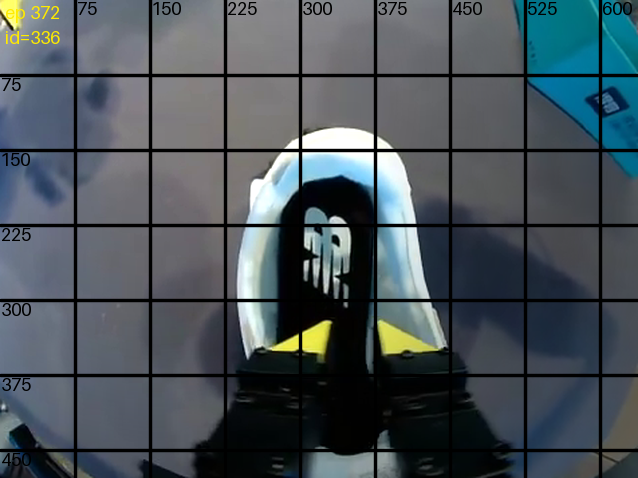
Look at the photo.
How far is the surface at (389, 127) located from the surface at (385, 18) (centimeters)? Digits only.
13.2
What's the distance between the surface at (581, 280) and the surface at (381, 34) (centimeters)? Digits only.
38.8
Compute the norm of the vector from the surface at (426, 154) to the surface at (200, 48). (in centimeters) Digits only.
22.6
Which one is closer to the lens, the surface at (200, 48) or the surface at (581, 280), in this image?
surface at (200, 48)
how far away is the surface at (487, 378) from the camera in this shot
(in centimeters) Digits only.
22.7
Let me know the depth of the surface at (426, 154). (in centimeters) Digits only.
21.9
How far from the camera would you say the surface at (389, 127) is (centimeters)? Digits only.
21.5
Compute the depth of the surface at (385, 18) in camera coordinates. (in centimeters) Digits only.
21.6
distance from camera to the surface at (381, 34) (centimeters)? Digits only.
21.5
